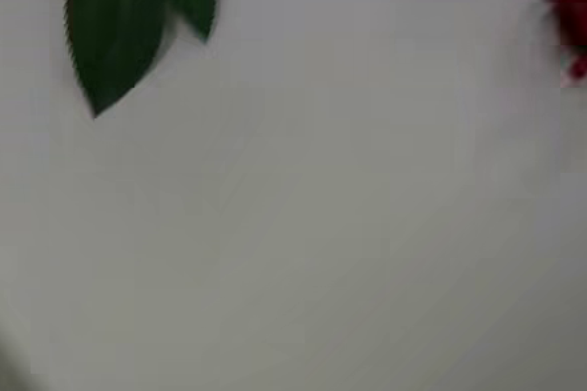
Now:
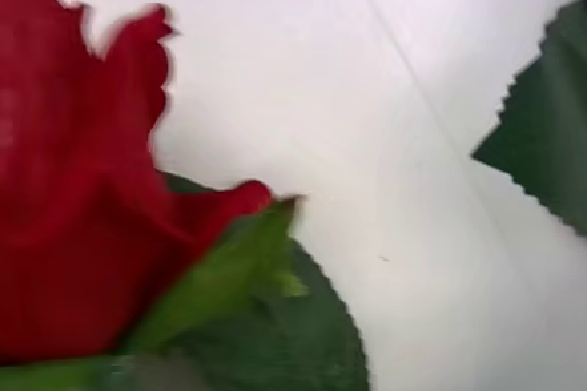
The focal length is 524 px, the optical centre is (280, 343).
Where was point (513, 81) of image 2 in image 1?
out of view
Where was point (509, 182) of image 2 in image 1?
out of view
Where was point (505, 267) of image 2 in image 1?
out of view
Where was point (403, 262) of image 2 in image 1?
out of view
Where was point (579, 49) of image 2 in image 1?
out of view
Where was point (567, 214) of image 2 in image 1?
out of view
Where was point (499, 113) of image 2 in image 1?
out of view
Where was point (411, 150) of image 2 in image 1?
out of view
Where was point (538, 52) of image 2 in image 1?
out of view
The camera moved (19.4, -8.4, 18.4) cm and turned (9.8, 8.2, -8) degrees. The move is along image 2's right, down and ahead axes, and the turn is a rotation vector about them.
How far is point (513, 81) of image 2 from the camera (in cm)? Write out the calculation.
Match in image 1: out of view, so can't triangulate
Estimated depth ≈ 13.9 cm
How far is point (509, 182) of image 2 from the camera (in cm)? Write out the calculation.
Match in image 1: out of view, so can't triangulate
Estimated depth ≈ 13.7 cm
